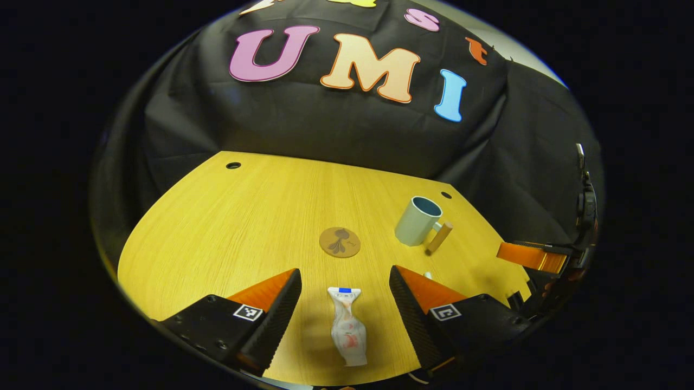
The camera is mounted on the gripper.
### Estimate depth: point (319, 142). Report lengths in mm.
Its depth is about 612 mm.

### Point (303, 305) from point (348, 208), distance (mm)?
288 mm

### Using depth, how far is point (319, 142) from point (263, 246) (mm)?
Roughly 478 mm.

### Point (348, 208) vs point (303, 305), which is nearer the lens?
Point (303, 305).

